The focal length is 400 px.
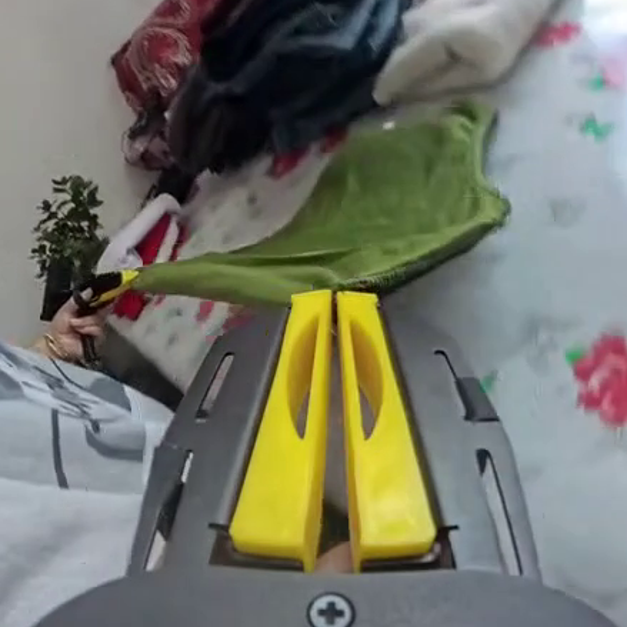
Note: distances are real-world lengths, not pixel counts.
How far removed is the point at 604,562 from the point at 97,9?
2826 millimetres

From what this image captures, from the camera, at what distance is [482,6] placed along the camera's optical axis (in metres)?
0.52

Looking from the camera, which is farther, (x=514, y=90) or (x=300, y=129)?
(x=300, y=129)

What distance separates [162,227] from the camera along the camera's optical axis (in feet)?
4.42

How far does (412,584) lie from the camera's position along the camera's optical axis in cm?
4.9

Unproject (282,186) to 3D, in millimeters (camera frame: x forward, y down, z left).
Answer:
(991, -324, 80)

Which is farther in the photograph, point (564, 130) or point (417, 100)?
point (417, 100)

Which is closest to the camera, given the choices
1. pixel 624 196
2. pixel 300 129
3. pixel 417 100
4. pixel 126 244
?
pixel 624 196

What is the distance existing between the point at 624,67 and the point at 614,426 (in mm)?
501

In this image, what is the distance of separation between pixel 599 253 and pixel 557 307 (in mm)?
76

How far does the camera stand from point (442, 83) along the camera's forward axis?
64.3 centimetres

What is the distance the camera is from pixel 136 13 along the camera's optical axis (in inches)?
71.74

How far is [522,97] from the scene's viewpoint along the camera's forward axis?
0.53 metres

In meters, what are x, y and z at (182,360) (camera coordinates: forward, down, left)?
(0.932, 0.114, 0.316)

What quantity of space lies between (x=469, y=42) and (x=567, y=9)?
0.870 ft

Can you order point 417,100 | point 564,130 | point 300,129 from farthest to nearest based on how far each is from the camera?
point 300,129 > point 417,100 > point 564,130

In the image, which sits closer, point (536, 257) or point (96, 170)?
point (536, 257)

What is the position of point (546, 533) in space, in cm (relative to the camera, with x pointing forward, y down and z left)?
(28.6, 19.2, -20.2)

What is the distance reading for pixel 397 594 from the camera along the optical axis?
1.88 inches

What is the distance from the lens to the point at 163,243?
1342mm

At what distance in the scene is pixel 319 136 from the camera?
0.96 m

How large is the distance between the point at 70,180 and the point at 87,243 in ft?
0.94

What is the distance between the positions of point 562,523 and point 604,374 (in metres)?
0.14
